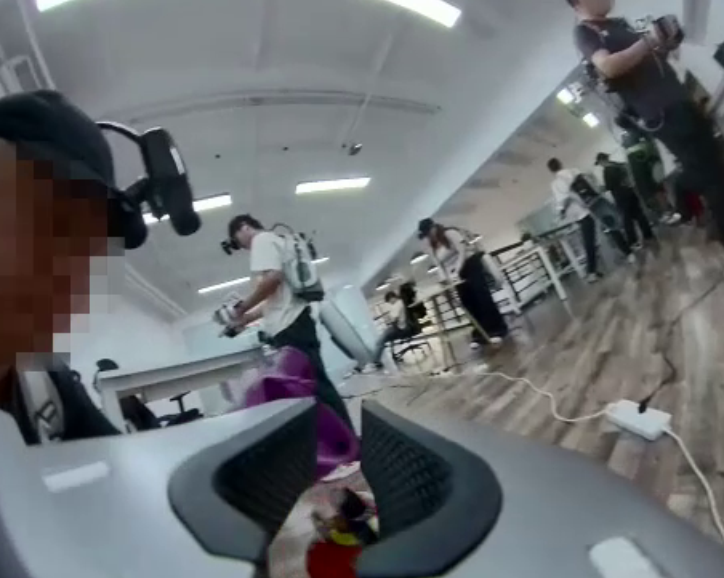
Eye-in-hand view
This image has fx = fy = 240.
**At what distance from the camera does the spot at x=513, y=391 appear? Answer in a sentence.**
It's 1.17 m away.

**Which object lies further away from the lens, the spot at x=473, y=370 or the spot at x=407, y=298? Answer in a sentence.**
The spot at x=407, y=298 is further away.

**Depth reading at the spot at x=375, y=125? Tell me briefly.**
Roughly 3.48 m.

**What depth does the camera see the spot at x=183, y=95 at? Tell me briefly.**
Around 1.76 m.

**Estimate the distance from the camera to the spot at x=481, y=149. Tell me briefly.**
Depth: 3.12 m.

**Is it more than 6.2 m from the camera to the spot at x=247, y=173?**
No

